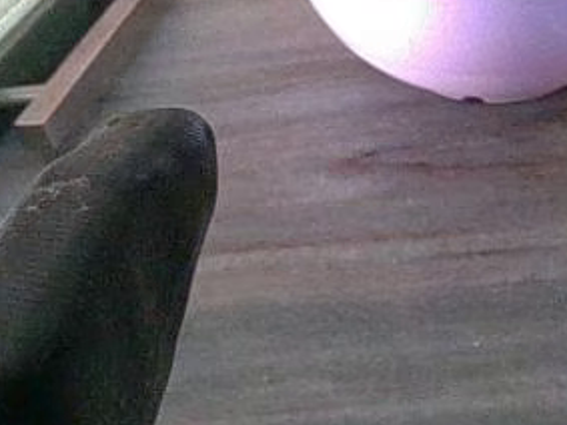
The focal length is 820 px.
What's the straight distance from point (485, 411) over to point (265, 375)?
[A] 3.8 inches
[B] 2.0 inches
B

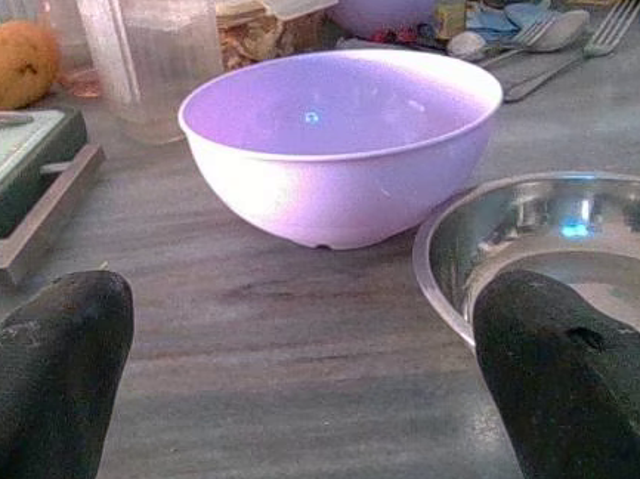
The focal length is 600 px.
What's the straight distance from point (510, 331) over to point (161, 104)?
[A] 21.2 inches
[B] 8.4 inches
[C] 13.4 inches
C

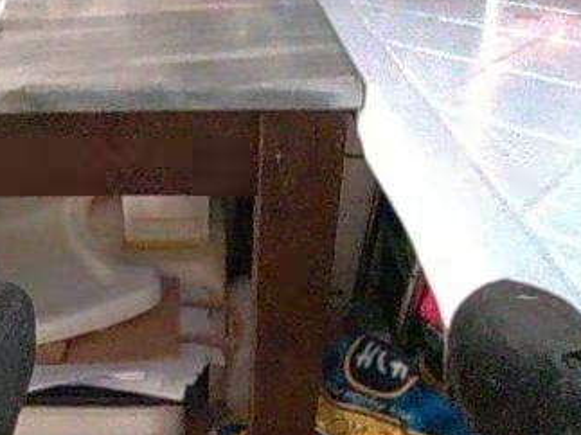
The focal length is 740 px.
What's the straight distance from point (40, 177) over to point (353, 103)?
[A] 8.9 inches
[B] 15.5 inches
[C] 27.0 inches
A

